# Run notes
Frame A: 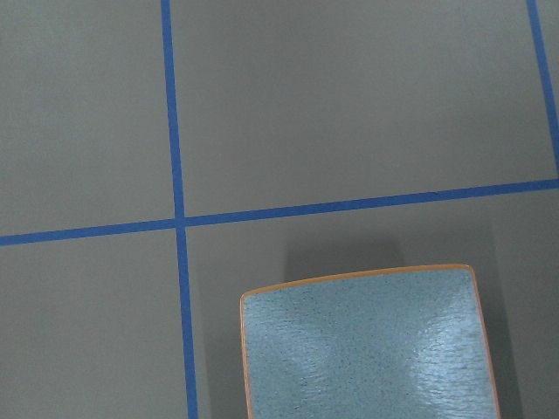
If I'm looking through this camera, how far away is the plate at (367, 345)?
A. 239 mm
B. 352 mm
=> B
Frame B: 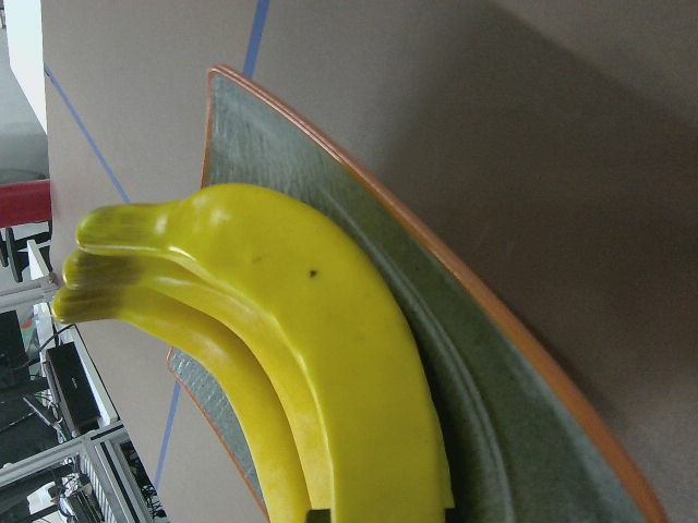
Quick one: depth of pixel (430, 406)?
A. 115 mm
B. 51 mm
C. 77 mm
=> A
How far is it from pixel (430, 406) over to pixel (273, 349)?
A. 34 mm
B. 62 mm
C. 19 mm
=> B
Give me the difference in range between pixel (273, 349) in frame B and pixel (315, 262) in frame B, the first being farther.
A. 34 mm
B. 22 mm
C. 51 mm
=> A
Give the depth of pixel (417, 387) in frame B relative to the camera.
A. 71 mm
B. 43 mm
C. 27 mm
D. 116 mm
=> D
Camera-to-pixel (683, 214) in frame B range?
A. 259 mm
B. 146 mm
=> B
